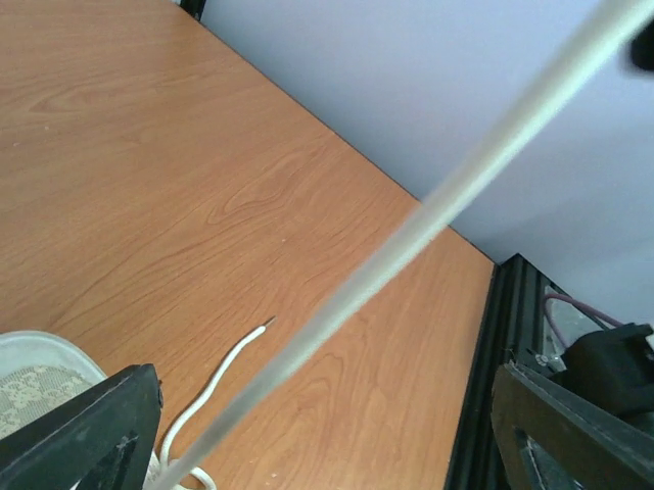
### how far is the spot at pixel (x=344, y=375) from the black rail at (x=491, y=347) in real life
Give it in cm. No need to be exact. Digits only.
22

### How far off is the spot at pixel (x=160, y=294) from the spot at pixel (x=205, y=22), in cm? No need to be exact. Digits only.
62

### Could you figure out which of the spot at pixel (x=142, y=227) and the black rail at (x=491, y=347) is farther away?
black rail at (x=491, y=347)

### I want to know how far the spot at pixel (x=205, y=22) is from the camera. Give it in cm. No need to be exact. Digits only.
73

